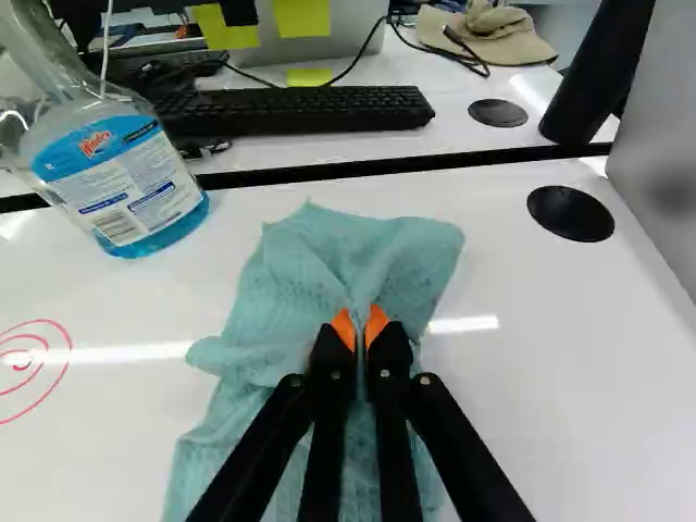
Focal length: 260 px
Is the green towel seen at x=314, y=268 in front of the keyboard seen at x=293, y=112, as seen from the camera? Yes
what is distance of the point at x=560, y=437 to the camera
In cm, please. Approx. 16.1 centimeters
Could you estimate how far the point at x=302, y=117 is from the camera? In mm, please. Approx. 355 millimeters
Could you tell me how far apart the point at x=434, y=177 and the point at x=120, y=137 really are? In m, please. Approx. 0.302 meters
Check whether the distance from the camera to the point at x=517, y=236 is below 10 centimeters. No
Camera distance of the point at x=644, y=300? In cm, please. Approx. 21.7 centimeters
